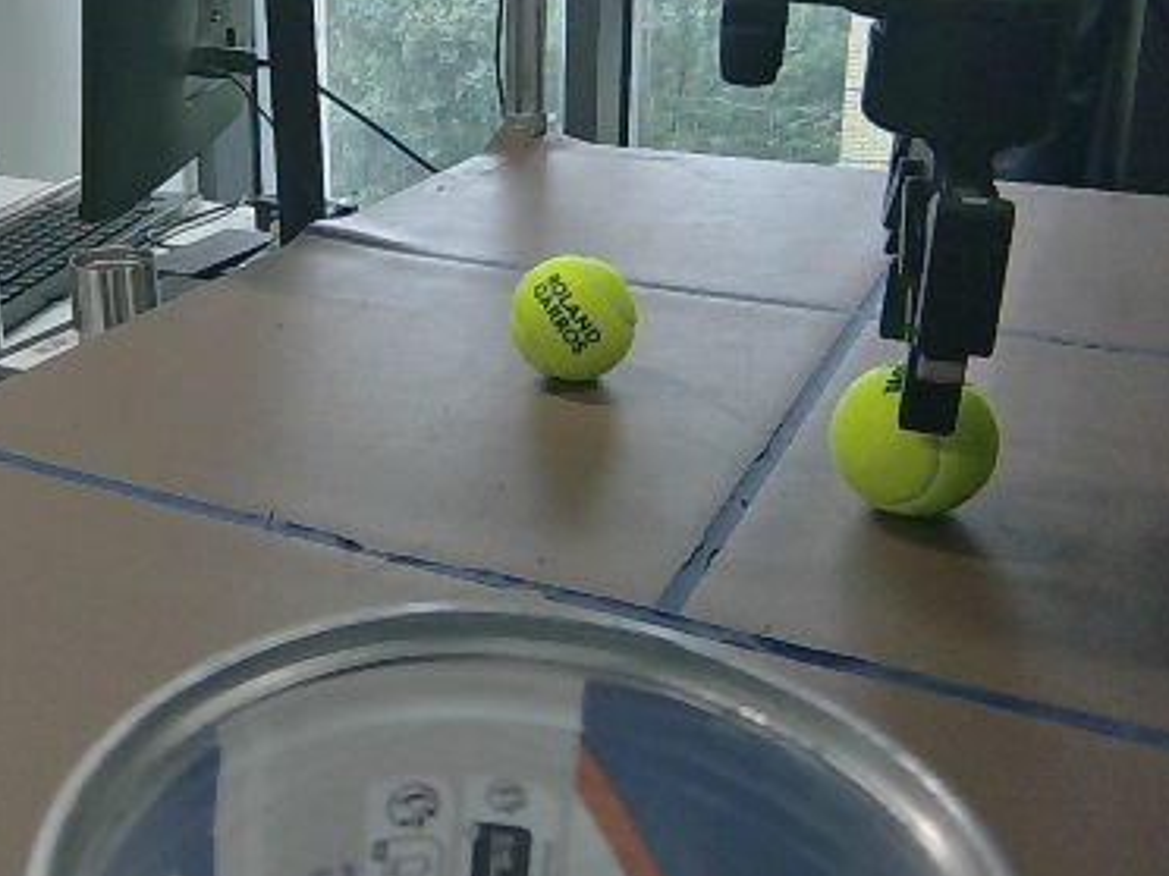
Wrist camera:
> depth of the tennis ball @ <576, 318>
Roughly 0.761 m.
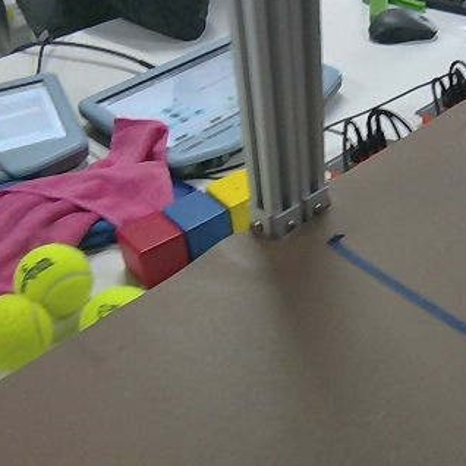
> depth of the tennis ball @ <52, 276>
Roughly 0.608 m.
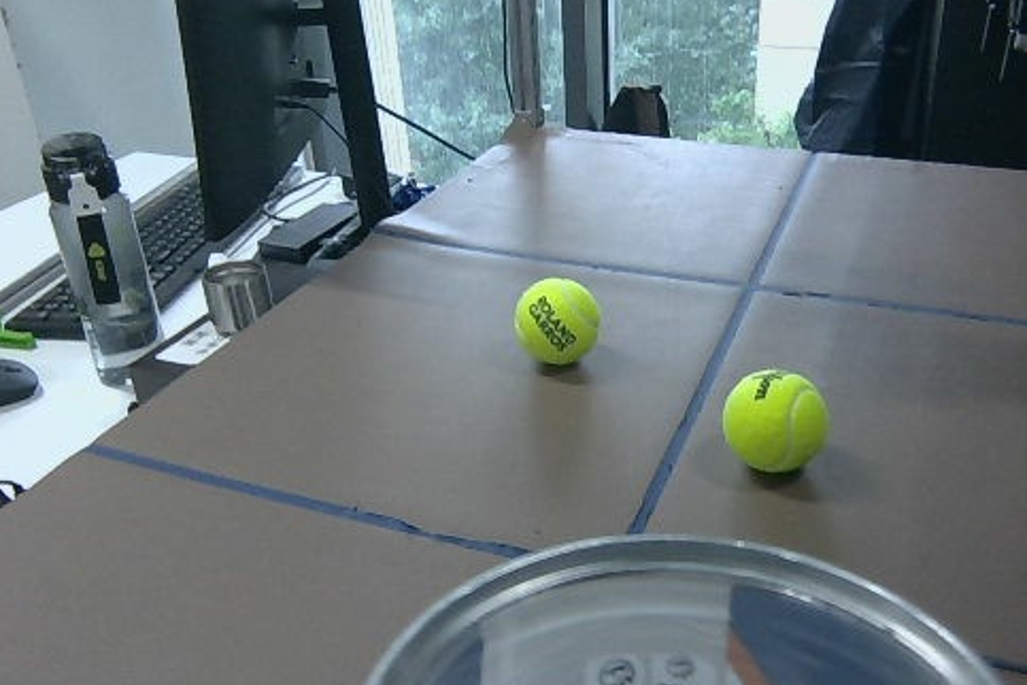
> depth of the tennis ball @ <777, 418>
Roughly 0.676 m.
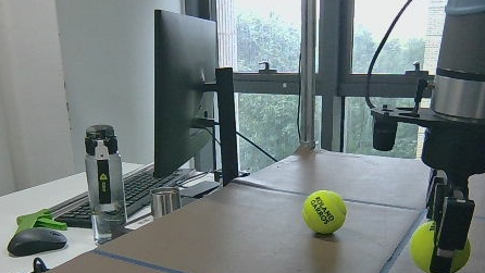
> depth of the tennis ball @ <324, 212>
Roughly 0.761 m.
